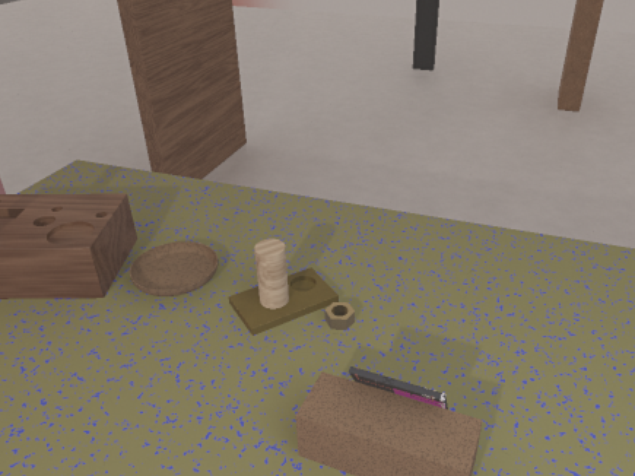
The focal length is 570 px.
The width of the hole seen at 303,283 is 1.1 inches.
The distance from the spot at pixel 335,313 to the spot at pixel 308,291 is 1.6 inches.
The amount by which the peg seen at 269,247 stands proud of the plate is 2.5 inches.
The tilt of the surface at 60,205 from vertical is 88°.
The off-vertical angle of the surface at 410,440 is 90°.
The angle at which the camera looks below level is 32°.
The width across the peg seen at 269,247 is 1.1 inches.
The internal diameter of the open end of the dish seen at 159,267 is 3.6 inches.
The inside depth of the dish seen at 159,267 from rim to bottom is 0.4 inches.
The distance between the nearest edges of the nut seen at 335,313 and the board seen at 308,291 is 0.5 inches.
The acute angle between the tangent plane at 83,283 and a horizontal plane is 90°.
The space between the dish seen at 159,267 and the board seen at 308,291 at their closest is 1.4 inches.
